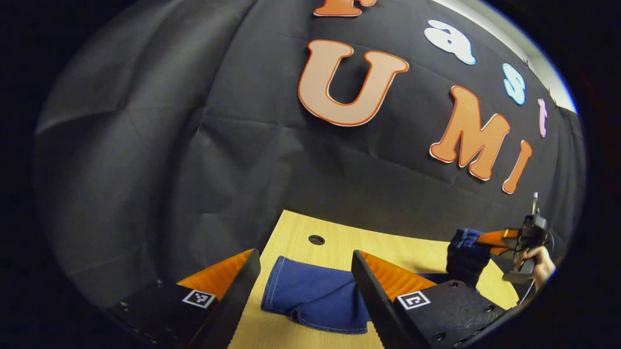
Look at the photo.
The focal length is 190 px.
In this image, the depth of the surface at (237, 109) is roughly 51.9 centimeters.
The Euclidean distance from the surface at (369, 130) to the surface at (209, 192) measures 57.1 centimeters.
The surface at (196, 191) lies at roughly 53.8 centimeters from the camera.
